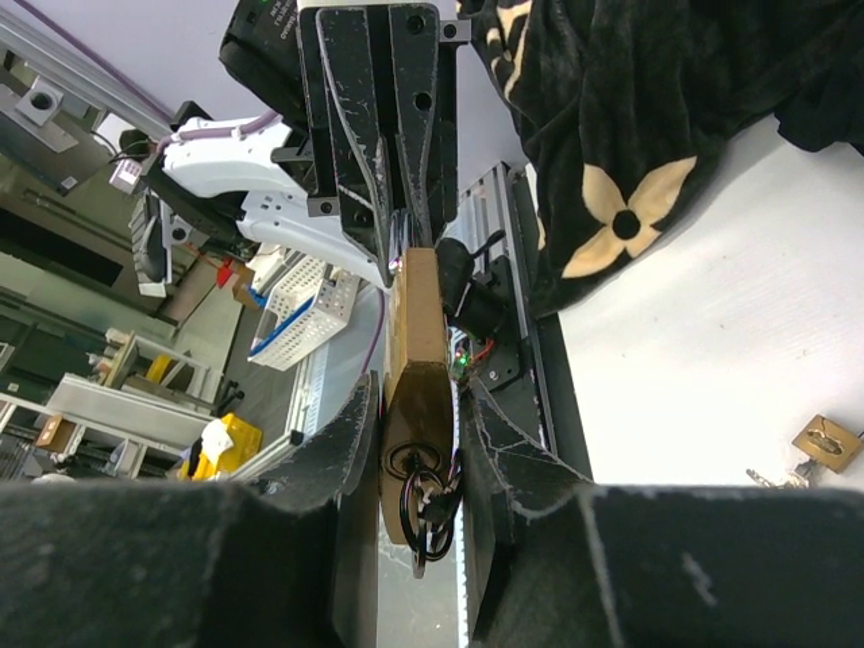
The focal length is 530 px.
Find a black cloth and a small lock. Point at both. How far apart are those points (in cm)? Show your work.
Black cloth: at (628, 93), depth ~ 45.8 cm
Small lock: at (832, 446), depth ~ 33.2 cm
Gap in the image plane ~ 29.2 cm
Depth gap = 45.8 - 33.2 = 12.6 cm
Distance = sqrt(gap in the image plane**2 + depth gap**2) = sqrt(29.2**2 + 12.6**2) = 31.8 cm
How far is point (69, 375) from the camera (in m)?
3.406
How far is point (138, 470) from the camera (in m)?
3.551
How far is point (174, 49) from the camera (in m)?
0.716
